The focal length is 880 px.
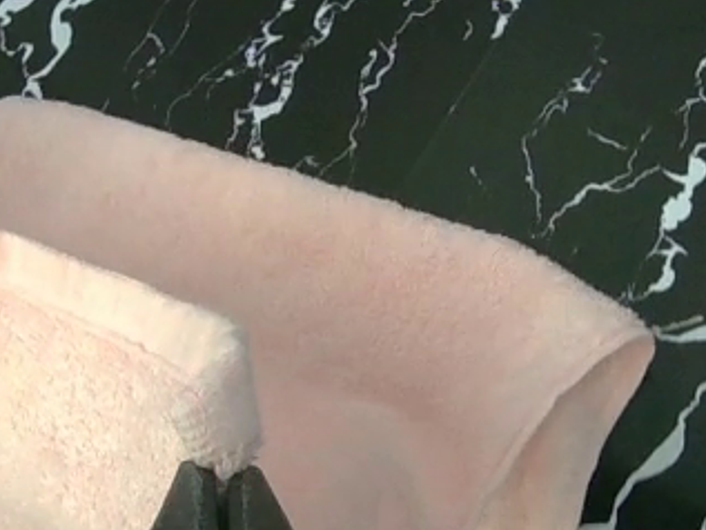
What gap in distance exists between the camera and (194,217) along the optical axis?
35.4 cm

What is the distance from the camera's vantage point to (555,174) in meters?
0.340

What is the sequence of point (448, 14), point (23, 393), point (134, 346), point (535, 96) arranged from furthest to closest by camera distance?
point (448, 14), point (535, 96), point (23, 393), point (134, 346)

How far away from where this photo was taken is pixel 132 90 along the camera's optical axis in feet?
1.373

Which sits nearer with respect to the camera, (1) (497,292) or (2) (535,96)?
(1) (497,292)

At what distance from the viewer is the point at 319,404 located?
292 millimetres

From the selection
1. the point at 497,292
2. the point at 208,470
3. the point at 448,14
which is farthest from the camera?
the point at 448,14

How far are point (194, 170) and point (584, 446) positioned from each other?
0.619ft

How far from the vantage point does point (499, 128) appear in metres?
0.355

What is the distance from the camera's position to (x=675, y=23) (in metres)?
0.355

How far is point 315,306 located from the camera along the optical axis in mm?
317

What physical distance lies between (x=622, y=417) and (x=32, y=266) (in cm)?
19.9

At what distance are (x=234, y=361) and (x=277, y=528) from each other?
4.7cm

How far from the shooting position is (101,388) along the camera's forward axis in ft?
0.579

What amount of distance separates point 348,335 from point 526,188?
0.294 ft

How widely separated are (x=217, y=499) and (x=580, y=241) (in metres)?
0.229

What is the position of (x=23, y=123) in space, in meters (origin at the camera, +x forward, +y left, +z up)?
(0.413, 0.158, 0.068)

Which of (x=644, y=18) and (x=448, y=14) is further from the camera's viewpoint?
(x=448, y=14)

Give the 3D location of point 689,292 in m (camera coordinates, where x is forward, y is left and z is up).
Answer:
(0.307, -0.111, -0.010)

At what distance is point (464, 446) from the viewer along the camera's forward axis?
27.6 centimetres

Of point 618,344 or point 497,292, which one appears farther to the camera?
point 497,292

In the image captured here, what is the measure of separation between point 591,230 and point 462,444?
0.097m

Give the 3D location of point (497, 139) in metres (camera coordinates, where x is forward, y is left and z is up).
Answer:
(0.353, -0.054, 0.047)
